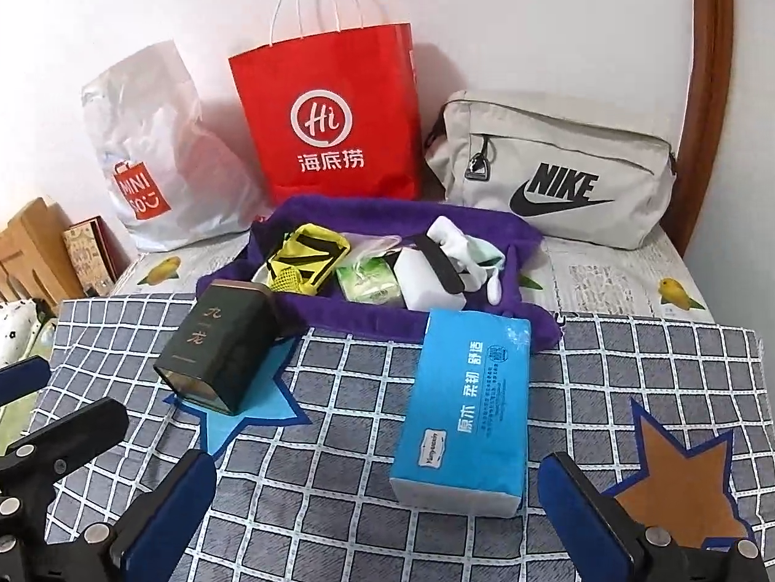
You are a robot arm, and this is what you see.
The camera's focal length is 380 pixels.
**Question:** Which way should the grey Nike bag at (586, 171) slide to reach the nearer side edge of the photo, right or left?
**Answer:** right

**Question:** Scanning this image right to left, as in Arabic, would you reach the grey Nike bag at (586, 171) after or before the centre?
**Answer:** before

